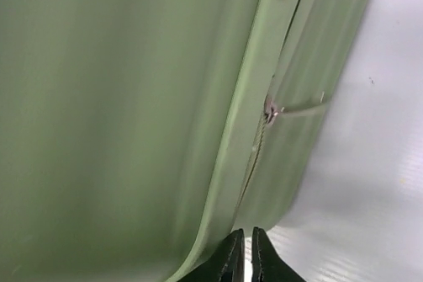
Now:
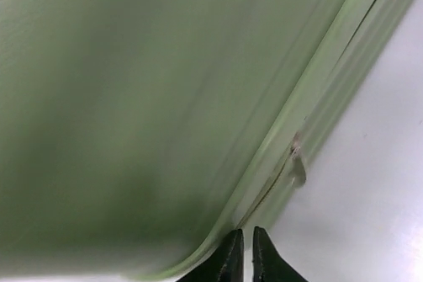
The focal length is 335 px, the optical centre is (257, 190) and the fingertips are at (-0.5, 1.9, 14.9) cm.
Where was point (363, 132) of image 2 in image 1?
[371, 78]
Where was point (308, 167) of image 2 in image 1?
[319, 127]
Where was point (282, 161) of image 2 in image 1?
[259, 130]
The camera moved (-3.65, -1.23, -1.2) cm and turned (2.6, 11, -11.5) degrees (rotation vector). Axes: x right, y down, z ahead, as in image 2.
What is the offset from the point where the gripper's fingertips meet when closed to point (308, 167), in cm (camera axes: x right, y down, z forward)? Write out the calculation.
Match in image 1: (319, 127)
Lens distortion: small
With the camera's turn undone = (319, 127) rotated by (-2.6, -11, 11.5) degrees = (264, 151)
Disparity in x = 264 - 308 = -44 px
Pixels from centre = 264 - 257 = 7 px
Depth = (focal length * move right - pixels from centre * move ahead) / disparity = (335 * (-3.65) - 7 * (-1.2)) / (-44) = (-1222.75 - (-8.4)) / (-44) = -1214.35 / (-44) = 27.6 cm
Right of the camera = (x - centre x) * depth / focal length = (308 - 257) * 27.6 / 335 = 4.2 cm
Down from the camera = (y - centre y) * depth / focal length = (167 - 190) * 27.6 / 335 = -1.9 cm
From the fingertips = (right, down, depth) - fingertips = (4.2, -1.9, 27.6) - (-0.5, 1.9, 14.9) = (4.7, -3.8, 12.7) cm
If I closed now, would that point be between the fingertips? no
